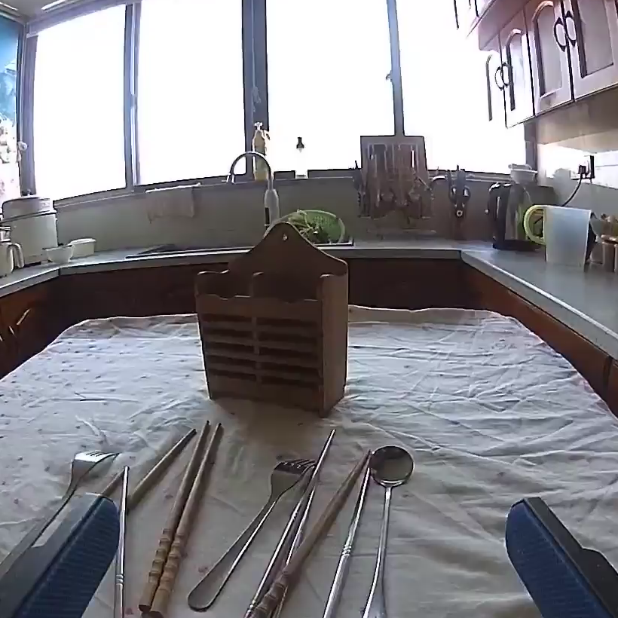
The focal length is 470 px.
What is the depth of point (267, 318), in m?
0.455
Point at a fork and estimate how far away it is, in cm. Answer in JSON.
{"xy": [285, 474], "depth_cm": 36.1}
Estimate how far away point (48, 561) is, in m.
0.072
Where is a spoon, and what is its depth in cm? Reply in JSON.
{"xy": [390, 460], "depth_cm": 36.5}
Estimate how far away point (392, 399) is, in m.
0.494
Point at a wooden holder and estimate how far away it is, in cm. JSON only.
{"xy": [272, 314], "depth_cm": 45.2}
